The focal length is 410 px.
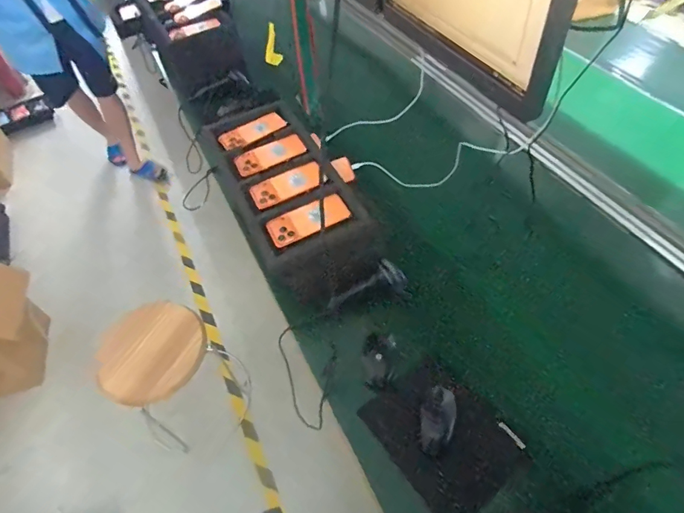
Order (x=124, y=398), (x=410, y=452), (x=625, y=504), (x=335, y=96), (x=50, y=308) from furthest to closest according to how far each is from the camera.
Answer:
(x=50, y=308) → (x=335, y=96) → (x=124, y=398) → (x=410, y=452) → (x=625, y=504)

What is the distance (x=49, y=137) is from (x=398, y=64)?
1.88 m

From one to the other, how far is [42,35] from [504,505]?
2.07 m

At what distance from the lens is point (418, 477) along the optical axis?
0.68m

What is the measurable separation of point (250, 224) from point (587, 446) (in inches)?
26.22

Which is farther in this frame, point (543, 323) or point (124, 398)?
point (124, 398)

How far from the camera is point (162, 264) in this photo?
1.71 m

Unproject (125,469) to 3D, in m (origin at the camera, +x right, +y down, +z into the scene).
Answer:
(-0.703, 0.689, 1.344)

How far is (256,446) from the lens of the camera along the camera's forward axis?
53.13 inches

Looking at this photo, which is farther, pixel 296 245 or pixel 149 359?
pixel 149 359

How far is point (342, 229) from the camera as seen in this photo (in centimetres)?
79.3

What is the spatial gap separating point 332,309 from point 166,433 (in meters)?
0.96

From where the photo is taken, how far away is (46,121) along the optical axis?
2192 mm

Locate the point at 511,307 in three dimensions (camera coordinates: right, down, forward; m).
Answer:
(0.325, 0.098, 0.797)

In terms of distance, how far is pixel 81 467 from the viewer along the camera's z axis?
1.33 metres

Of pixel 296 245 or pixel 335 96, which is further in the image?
pixel 335 96

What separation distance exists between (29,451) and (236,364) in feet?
2.20

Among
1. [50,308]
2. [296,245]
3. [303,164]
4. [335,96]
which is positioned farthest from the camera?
[50,308]

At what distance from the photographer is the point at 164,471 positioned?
1.35m

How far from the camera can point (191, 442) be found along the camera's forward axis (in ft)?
4.54

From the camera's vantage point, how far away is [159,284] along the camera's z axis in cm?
167.1

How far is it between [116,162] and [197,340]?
1464mm

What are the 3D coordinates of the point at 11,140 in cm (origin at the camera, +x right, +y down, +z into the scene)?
(-161.4, -56.5, 200.1)
